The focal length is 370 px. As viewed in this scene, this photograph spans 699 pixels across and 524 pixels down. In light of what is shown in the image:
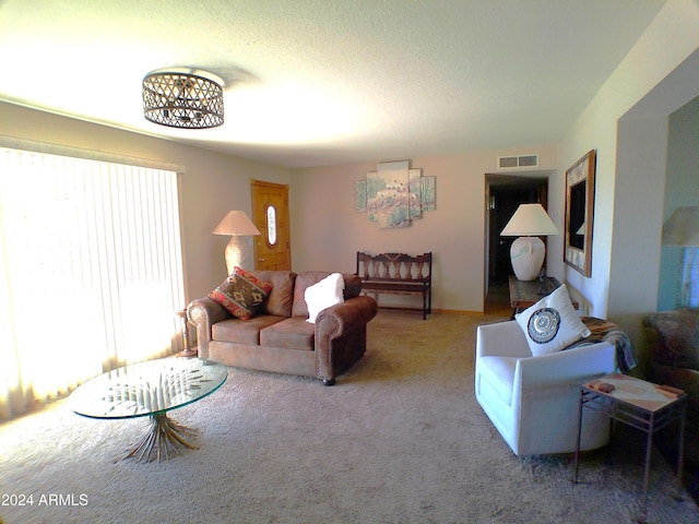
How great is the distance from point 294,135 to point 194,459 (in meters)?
3.23

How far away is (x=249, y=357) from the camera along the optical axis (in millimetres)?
3412

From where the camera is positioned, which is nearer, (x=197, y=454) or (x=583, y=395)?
(x=583, y=395)

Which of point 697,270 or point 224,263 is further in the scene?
point 224,263

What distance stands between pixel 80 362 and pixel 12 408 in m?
0.54

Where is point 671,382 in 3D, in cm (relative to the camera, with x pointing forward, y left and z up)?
(222, -194, -73)

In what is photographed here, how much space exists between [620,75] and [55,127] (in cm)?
427

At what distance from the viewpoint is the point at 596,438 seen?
2.07 meters

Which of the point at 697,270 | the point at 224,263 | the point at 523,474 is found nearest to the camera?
the point at 523,474

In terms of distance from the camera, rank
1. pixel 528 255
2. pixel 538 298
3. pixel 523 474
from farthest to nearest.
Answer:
1. pixel 528 255
2. pixel 538 298
3. pixel 523 474

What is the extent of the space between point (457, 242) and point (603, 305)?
2.94 meters

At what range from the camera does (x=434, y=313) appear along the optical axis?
5621mm

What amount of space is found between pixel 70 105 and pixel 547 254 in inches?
232

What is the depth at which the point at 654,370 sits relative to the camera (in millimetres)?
2391

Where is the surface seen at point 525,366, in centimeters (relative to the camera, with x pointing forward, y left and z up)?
(198, -95, -56)

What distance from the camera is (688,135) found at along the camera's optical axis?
8.48 feet

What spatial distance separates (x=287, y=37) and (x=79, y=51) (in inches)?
47.4

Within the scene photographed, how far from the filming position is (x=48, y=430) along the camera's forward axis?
260cm

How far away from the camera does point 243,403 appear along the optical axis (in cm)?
289

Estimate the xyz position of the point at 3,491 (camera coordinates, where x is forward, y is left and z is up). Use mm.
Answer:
(1999, 1876, -1247)

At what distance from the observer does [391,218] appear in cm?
580

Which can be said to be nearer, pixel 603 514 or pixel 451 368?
pixel 603 514

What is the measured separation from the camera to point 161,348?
4031mm
